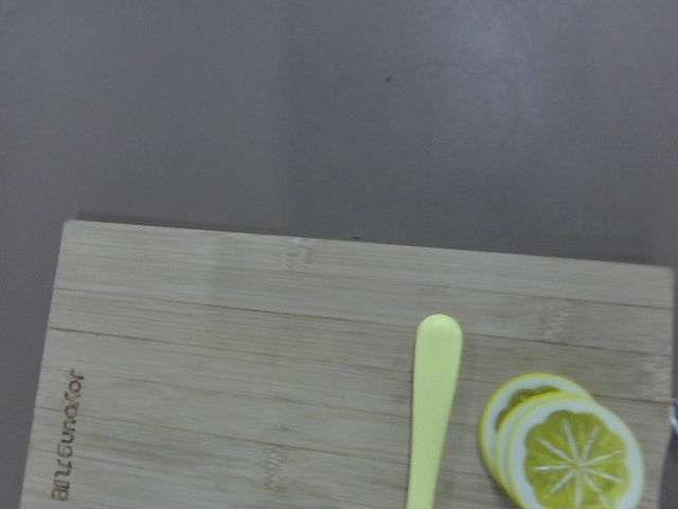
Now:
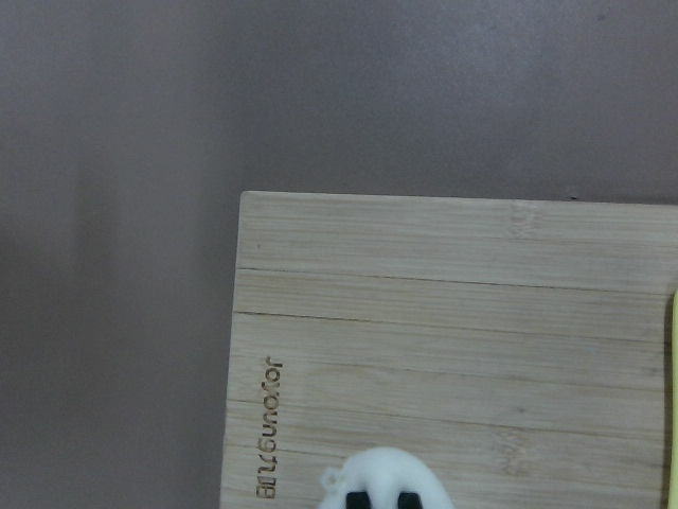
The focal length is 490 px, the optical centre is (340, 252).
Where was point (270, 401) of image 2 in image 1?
[71, 410]
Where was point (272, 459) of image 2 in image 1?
[68, 464]
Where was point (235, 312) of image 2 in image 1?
[49, 327]
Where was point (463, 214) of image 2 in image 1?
[248, 248]
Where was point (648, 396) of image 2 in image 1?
[395, 421]
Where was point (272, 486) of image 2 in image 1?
[66, 489]
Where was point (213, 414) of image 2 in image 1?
[26, 420]
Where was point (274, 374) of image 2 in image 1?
[76, 386]
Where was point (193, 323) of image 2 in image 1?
[16, 337]
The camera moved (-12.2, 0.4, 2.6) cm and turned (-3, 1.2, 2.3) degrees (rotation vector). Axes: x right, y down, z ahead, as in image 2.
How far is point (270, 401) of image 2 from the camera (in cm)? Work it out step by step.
Match in image 1: (71, 410)
Lens distortion: small
Without the rotation = (71, 410) rotated by (3, -1.2, -2.3) degrees = (68, 395)
Shift in x = 68 - 270 = -202 px
Pixels from centre = 68 - 340 = -272 px
Depth = (focal length * move right - pixels from centre * move ahead) / shift = (490 * (-12.2) - (-272) * 2.6) / (-202) = (-5978 - (-707.2)) / (-202) = -5270.8 / (-202) = 26.1 cm
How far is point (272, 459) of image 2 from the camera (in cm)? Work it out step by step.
Match in image 1: (68, 464)
Lens distortion: small
Without the rotation = (68, 464) rotated by (3, -1.2, -2.3) degrees = (69, 447)
Shift in x = 69 - 272 = -203 px
Pixels from centre = 69 - 340 = -271 px
Depth = (focal length * move right - pixels from centre * move ahead) / shift = (490 * (-12.2) - (-271) * 2.6) / (-203) = (-5978 - (-704.6)) / (-203) = -5273.4 / (-203) = 26.0 cm
